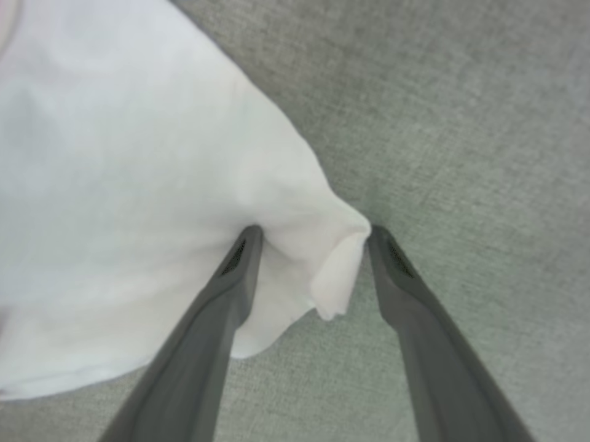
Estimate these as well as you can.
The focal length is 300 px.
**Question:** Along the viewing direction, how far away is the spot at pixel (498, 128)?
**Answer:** 7.5 cm

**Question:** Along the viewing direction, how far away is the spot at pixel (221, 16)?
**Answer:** 6.4 cm

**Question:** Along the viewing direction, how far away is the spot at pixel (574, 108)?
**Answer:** 7.5 cm

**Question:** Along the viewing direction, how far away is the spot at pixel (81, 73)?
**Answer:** 6.6 cm

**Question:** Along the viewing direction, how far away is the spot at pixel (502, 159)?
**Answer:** 7.8 cm

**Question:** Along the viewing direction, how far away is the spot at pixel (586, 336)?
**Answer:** 11.3 cm

